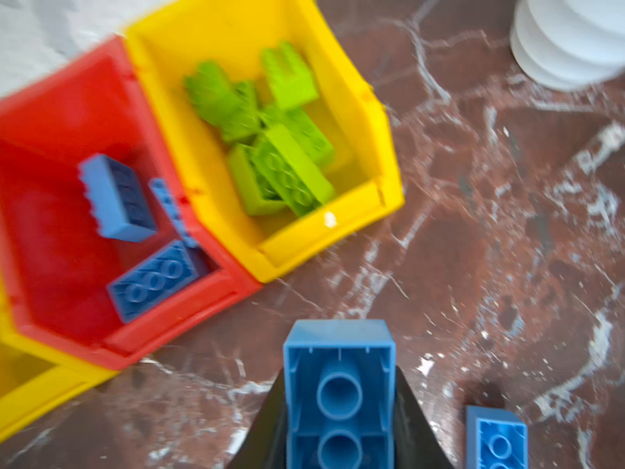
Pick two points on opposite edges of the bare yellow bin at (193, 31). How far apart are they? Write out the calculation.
Real span ≈ 12.0 cm
Opposite edges: (176, 166), (356, 70)
Span in the image = √((356 − 176)² + (166 − 70)²) = 204 px
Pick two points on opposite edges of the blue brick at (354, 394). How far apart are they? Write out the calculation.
Real span ≈ 3.1 cm
Opposite edges: (285, 394), (394, 394)
Span in the image = 394 − 285 = 109 px
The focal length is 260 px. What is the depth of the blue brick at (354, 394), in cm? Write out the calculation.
Distance = focal length × real span / span in the image = 260 × 3.1 / 109 = 7.4 cm
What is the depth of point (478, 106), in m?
0.233
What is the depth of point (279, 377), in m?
0.086
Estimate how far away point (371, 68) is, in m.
0.245
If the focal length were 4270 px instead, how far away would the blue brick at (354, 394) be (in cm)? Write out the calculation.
Distance = focal length × real span / span in the image = 4270 × 3.1 / 109 = 121.4 cm
